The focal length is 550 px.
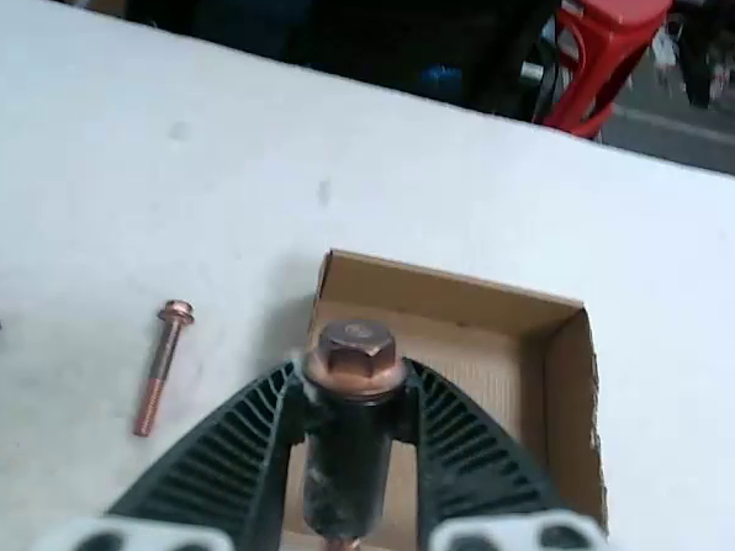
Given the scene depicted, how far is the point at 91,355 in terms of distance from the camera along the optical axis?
0.313 m

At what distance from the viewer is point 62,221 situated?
0.354 m

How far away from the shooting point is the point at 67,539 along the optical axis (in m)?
0.074

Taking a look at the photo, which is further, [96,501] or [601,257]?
[601,257]

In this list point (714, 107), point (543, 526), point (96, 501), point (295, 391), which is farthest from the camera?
point (714, 107)

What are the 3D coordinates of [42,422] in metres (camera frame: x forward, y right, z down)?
(0.290, -0.168, 0.076)

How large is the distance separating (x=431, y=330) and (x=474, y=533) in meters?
0.285

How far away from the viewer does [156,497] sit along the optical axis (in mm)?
86

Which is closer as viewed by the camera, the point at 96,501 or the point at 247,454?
the point at 247,454

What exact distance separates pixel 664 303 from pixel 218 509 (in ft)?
1.379

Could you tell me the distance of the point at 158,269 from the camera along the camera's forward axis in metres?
0.349

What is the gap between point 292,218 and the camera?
391mm

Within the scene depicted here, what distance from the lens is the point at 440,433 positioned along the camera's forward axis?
101 millimetres

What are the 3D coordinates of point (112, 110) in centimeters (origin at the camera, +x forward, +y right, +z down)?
(41.2, -18.6, -12.1)

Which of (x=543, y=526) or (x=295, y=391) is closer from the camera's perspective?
(x=543, y=526)

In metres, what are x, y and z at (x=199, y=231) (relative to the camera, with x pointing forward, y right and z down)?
(0.370, -0.111, -0.029)

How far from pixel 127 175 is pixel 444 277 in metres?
0.227

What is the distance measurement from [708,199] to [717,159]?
1505mm

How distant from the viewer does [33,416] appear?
0.953 feet

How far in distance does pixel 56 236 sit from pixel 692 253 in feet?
1.560

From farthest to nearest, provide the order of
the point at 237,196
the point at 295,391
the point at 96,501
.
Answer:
the point at 237,196
the point at 96,501
the point at 295,391

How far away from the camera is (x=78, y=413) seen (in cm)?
29.6

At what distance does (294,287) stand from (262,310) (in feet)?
0.086
